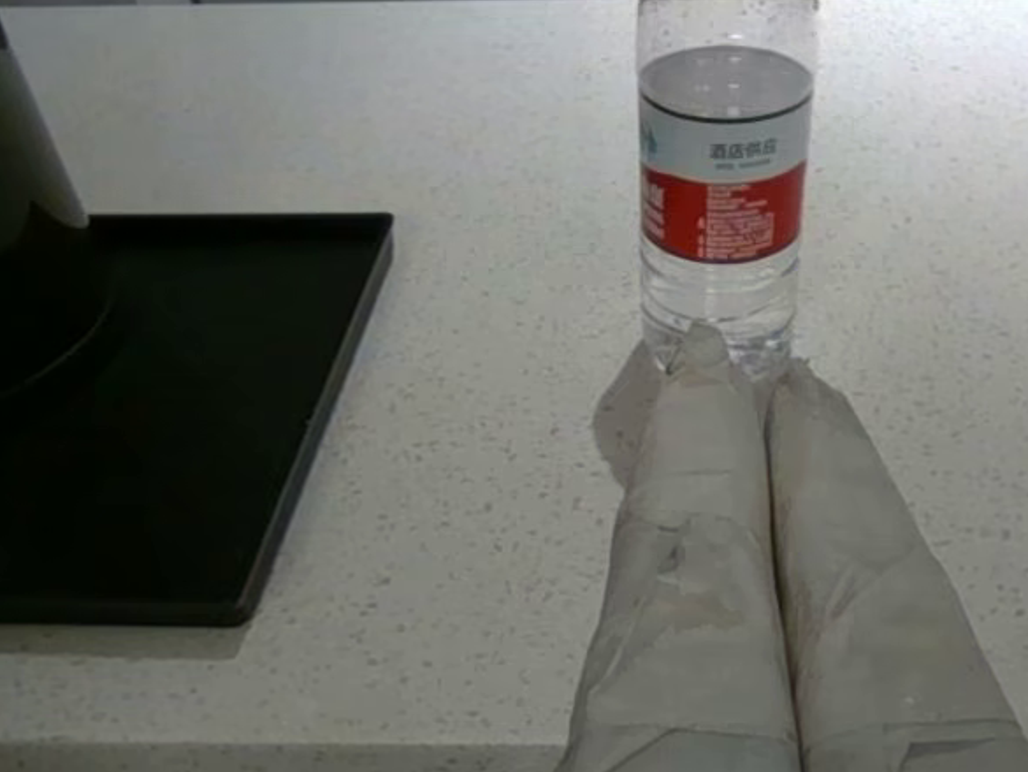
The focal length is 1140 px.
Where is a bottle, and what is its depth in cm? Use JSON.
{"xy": [723, 39], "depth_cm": 37.8}
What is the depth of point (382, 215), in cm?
54.0
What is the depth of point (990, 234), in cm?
54.6
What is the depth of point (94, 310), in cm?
48.1
